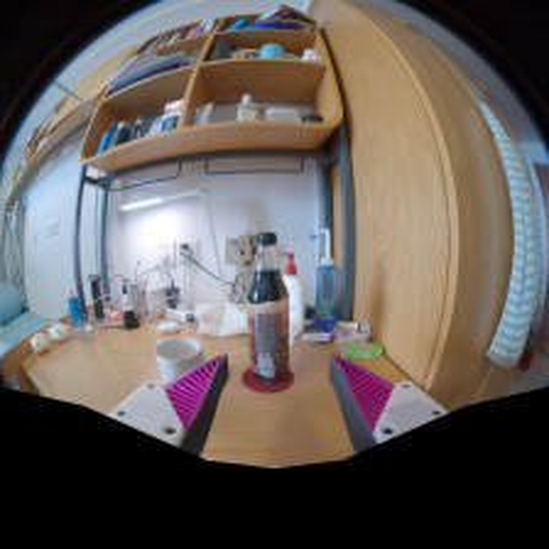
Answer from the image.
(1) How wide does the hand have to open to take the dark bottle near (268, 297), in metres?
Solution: 0.057
